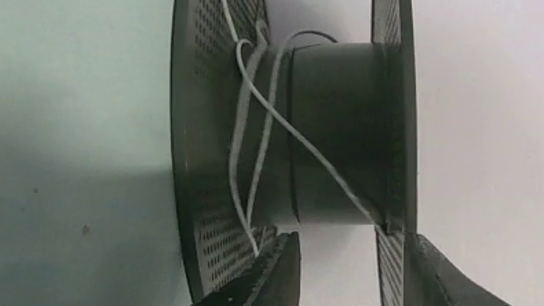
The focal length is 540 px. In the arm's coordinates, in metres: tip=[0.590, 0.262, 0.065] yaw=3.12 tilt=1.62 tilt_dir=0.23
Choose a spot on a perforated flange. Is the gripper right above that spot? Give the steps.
Perforated flange: at (204, 79)
Spot straight below the gripper: (164, 247)
Offset right in the picture: about -0.050 m (measured in the arm's xy plane; from this camera angle, the point appears right of the landing spot)
Offset up in the picture: about -0.026 m (measured in the arm's xy plane; from this camera angle, the point appears above the landing spot)
Picture right, in the arm's axes = (cos(yaw), sin(yaw)) = (cos(3.12), sin(3.12)) = (-1.000, 0.022)
Picture up, in the arm's axes = (-sin(yaw), cos(yaw)) = (-0.022, -1.000)
Move = offset right * picture right + offset up * picture up = -0.050 * (-1.000, 0.022) + (-0.026) * (-0.022, -1.000) = (0.051, 0.025) m
Target = tip + move = (0.590, 0.262) + (0.051, 0.025) = (0.641, 0.287) m
Length of the move = sqrt(0.051^2 + 0.025^2) = 0.057 m
Lined up (within 0.02 m)? 0.057 >= 0.02, so no
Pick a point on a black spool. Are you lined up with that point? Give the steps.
Black spool: at (344, 95)
Spot straight below the gripper: (164, 247)
Offset right in the picture: about -0.060 m (measured in the arm's xy plane; from this camera angle, the point appears right of the landing spot)
Offset up in the picture: about -0.013 m (measured in the arm's xy plane; from this camera angle, the point appears above the landing spot)
Picture right, in the arm's axes = (cos(yaw), sin(yaw)) = (cos(3.12), sin(3.12)) = (-1.000, 0.022)
Picture up, in the arm's axes = (-sin(yaw), cos(yaw)) = (-0.022, -1.000)
Move = offset right * picture right + offset up * picture up = -0.060 * (-1.000, 0.022) + (-0.013) * (-0.022, -1.000) = (0.060, 0.012) m
Target = tip + move = (0.590, 0.262) + (0.060, 0.012) = (0.650, 0.274) m
Length of the move = sqrt(0.060^2 + 0.012^2) = 0.061 m
Lined up (within 0.02 m)? 0.061 >= 0.02, so no
